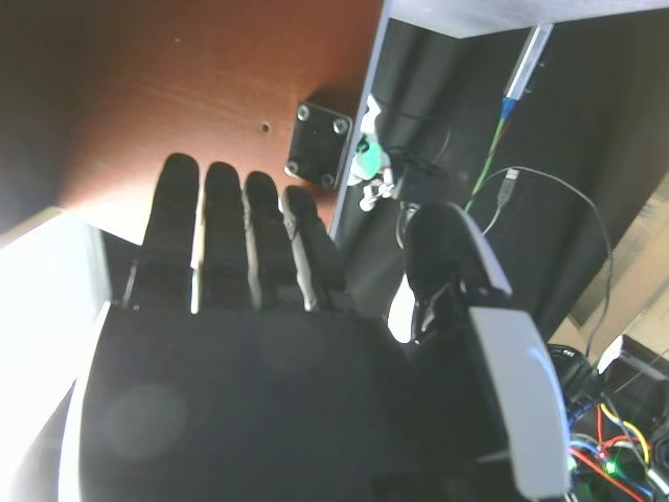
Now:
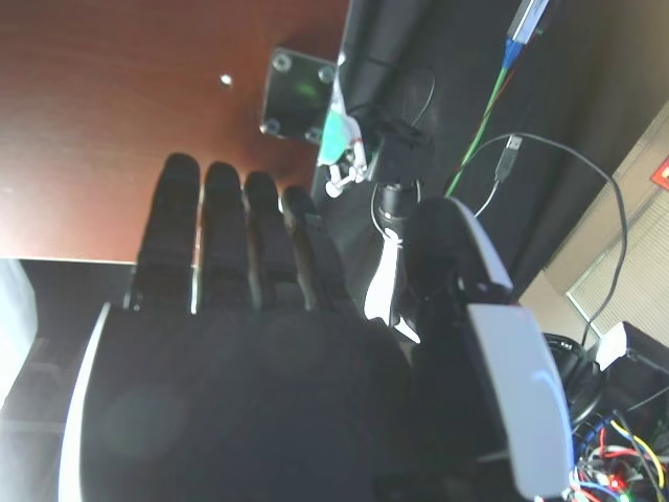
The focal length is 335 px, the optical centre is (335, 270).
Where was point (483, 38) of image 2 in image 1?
[501, 100]
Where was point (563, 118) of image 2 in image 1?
[579, 170]
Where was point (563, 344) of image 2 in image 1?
[566, 352]
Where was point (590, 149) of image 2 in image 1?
[607, 198]
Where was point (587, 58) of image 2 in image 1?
[598, 117]
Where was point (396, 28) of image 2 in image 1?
[425, 92]
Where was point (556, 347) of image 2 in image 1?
[559, 354]
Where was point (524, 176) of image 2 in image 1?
[544, 221]
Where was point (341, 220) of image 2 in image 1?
[371, 253]
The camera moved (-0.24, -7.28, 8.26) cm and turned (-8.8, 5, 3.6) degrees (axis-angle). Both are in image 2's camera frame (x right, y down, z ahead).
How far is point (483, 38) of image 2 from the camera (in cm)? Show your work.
Match in image 1: (501, 100)
Lens distortion: too large to triangulate
Estimated depth ≈ 69.3 cm
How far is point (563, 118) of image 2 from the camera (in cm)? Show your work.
Match in image 1: (579, 170)
Lens distortion: too large to triangulate
Estimated depth ≈ 84.9 cm
